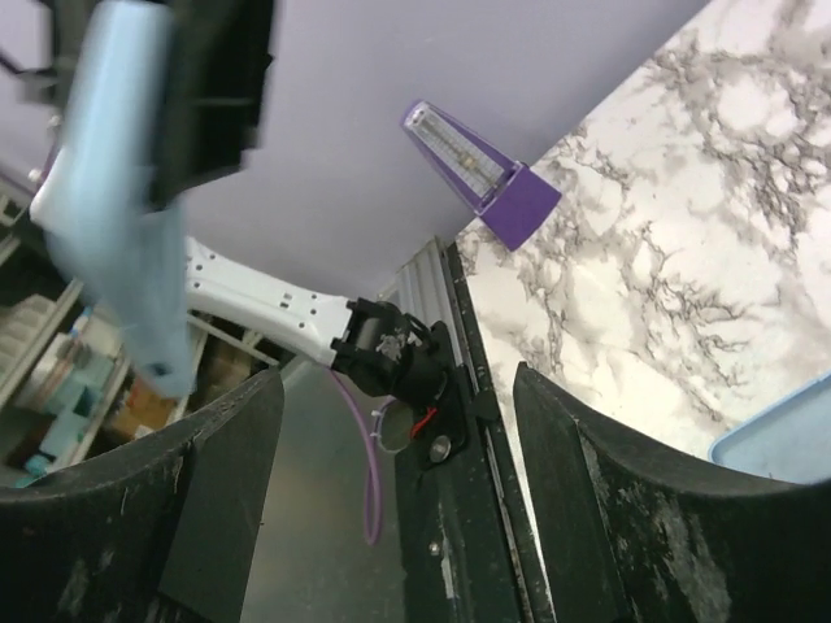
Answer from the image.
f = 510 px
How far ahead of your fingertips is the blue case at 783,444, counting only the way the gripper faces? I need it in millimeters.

Looks like 57 mm.

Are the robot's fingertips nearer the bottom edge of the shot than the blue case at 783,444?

No.

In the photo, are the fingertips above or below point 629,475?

In the photo, the fingertips are above point 629,475.

